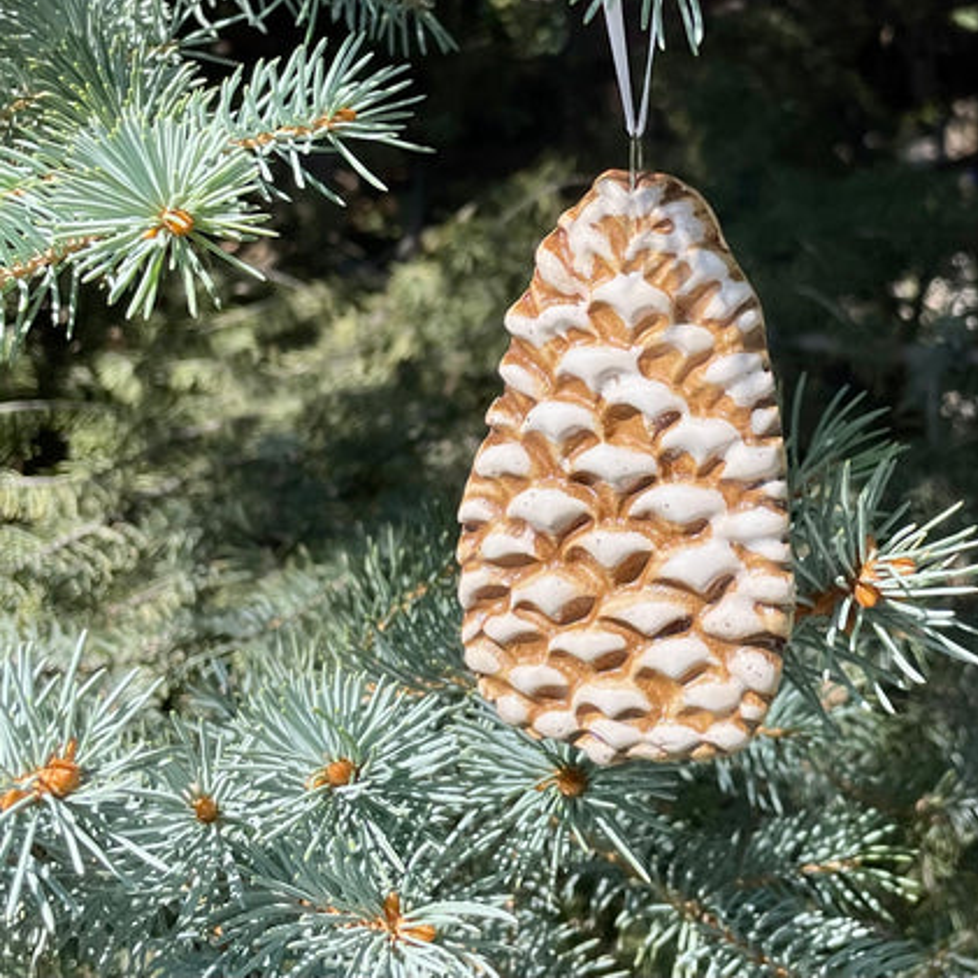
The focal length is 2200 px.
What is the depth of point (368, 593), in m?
0.525
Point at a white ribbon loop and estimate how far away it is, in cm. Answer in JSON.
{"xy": [621, 45], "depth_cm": 39.2}
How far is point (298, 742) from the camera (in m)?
0.423
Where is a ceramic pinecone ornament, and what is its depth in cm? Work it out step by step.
Location: (630, 491)
Endpoints: (626, 756), (639, 175)
Apparent size = √((639 − 626)² + (756 − 175)²) = 581 px
Real size ≈ 10.5 cm
Depth = focal length × real size / apparent size = 2200 × 10.5 / 581 = 39.8 cm
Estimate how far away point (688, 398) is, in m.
0.393
